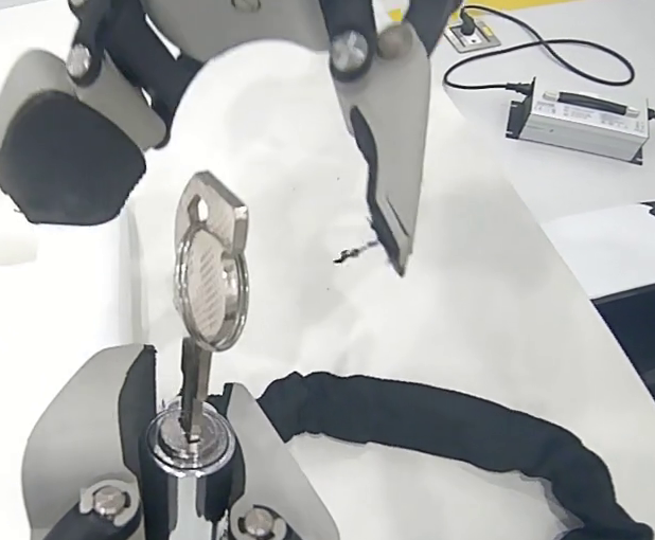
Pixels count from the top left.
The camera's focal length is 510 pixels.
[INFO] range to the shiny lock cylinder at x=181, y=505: 0.090 meters
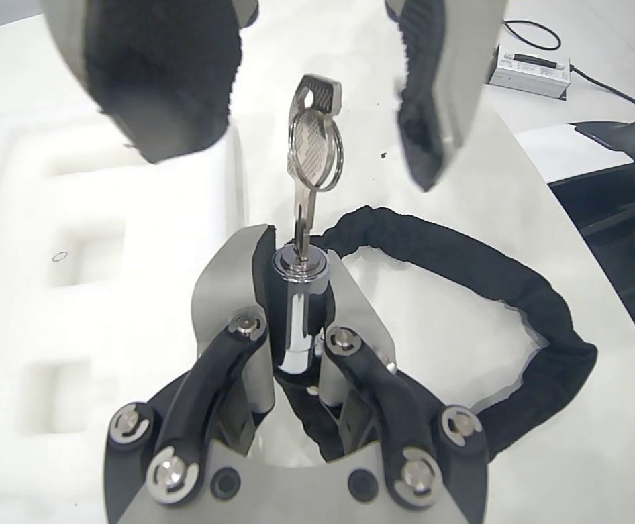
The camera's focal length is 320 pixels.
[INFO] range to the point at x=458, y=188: 0.273 meters
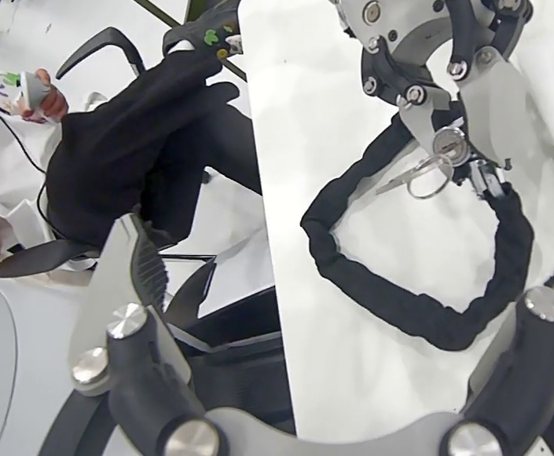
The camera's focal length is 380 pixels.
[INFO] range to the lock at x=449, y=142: 0.164 meters
